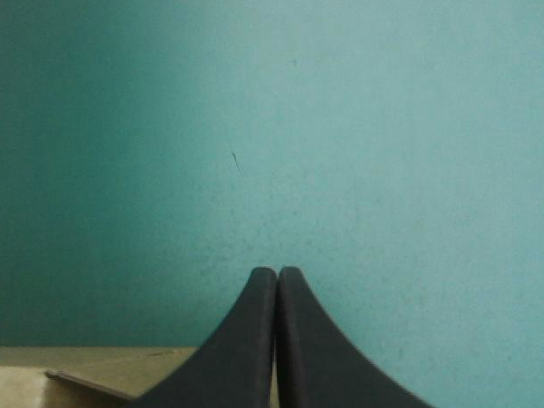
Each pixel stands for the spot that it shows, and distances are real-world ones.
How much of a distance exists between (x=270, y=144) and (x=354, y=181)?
67 mm

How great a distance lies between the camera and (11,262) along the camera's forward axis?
1.026 ft

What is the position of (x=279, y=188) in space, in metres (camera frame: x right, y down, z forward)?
(0.006, -0.011, 0.311)

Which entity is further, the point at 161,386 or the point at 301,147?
the point at 301,147

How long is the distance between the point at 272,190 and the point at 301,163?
29 mm

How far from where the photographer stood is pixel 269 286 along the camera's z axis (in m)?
0.105

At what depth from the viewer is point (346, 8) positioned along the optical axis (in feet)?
1.110

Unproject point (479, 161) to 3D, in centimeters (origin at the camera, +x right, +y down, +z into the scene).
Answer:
(14.4, -3.0, 30.4)

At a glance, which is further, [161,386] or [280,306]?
[280,306]

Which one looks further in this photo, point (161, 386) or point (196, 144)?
point (196, 144)

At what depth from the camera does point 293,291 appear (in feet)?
0.339

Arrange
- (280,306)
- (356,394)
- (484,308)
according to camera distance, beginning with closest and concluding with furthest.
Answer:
(356,394) → (280,306) → (484,308)

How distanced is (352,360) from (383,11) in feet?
1.055

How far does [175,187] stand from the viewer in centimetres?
31.7

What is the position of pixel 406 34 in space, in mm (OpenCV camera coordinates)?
(102, -129, 330)

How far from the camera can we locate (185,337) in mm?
293

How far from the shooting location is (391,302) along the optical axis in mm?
288

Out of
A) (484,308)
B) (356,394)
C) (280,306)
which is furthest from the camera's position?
(484,308)

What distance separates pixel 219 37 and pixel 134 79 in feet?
0.244

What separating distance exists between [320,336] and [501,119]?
0.285 metres

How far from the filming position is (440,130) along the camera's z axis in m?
0.311

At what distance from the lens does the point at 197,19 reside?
0.346 meters

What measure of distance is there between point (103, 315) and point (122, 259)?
0.039 meters
